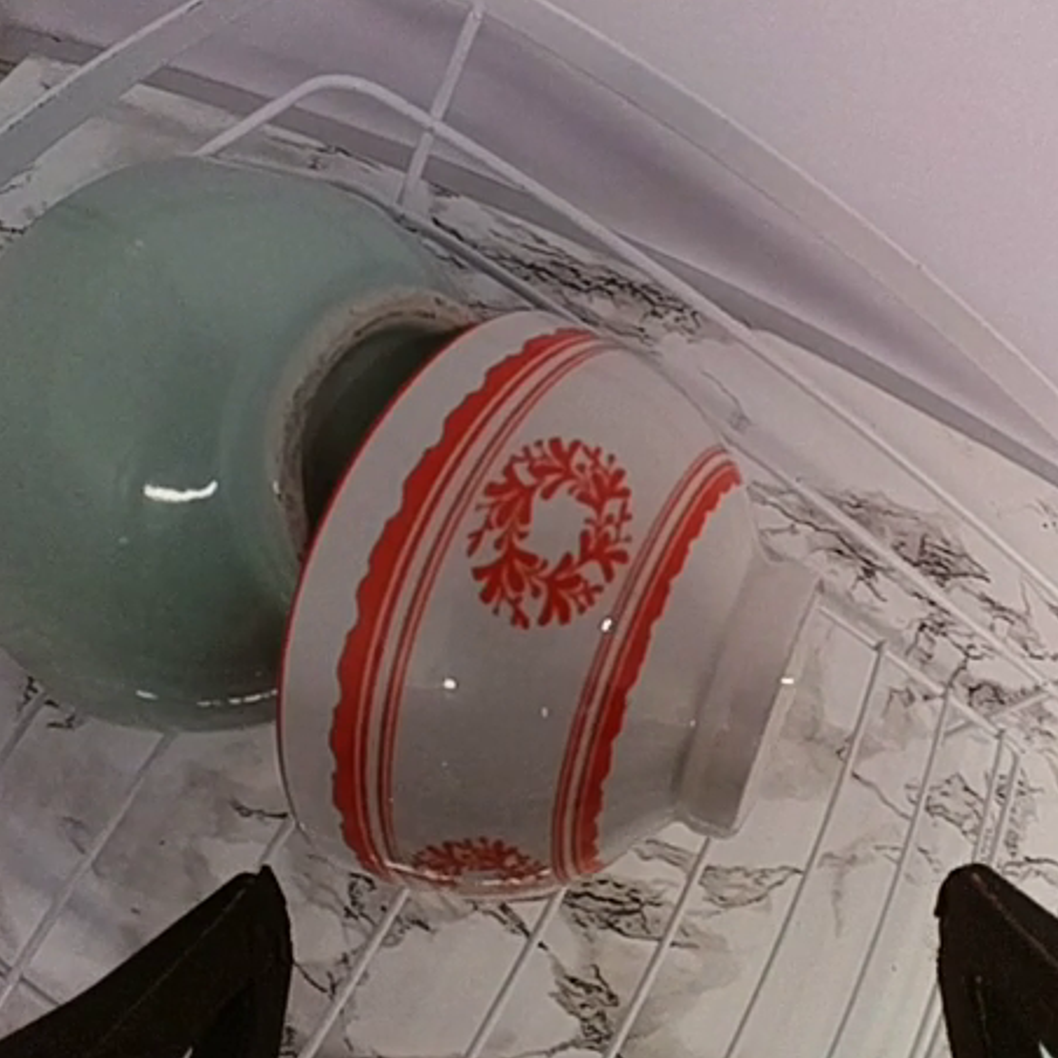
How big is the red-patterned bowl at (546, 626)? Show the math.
Physical size ≈ 9.0 cm
Opposite edges: (447, 886), (648, 367)
Apparent size = √((648 - 447)² + (886 - 367)²) = 557 px
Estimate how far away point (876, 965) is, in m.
0.21
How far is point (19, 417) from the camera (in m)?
0.10
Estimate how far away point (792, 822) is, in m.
0.22
